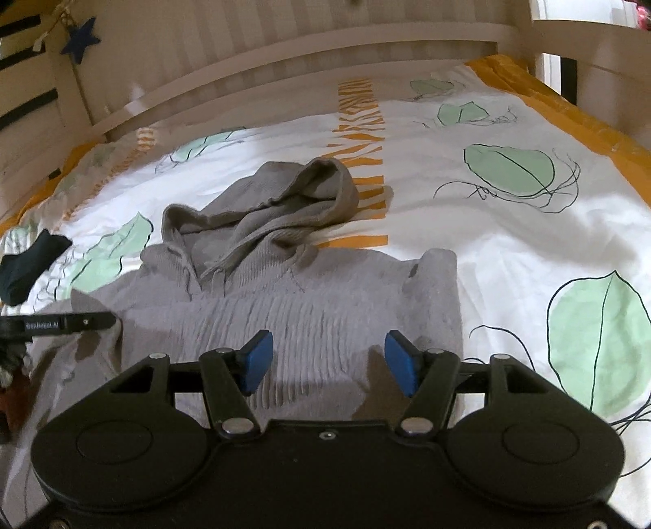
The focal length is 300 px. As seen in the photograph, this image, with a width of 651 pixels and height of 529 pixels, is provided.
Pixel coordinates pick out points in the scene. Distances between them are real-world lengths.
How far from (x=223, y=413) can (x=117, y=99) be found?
5.045 ft

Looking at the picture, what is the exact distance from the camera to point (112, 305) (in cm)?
28.8

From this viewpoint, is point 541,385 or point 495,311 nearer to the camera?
point 541,385

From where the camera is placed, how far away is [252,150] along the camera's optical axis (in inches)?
21.63

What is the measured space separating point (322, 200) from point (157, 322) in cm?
22.3

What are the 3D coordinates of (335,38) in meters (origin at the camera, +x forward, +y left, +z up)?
(0.783, -0.019, 0.748)

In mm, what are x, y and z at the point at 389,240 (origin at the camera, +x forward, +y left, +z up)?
(271, -54, 25)

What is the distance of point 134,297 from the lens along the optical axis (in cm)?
29.0

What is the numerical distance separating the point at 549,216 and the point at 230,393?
12.87 inches

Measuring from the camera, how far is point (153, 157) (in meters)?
0.85

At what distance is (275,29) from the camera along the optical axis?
80.0 cm

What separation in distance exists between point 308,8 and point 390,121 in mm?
643

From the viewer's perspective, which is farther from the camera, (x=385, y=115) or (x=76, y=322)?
(x=385, y=115)

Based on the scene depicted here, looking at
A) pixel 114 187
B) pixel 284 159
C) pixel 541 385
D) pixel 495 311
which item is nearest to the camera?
pixel 541 385

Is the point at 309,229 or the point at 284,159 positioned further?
the point at 284,159

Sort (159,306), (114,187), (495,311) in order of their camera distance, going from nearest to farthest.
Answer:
1. (495,311)
2. (159,306)
3. (114,187)

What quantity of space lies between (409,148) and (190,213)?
0.32m

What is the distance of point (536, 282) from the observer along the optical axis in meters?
0.19

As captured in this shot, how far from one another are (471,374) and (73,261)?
683 millimetres

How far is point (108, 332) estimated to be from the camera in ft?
0.78

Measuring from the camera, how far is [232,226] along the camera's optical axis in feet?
1.14

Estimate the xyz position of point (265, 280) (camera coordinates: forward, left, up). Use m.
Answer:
(0.262, 0.057, -0.012)

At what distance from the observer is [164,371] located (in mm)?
75
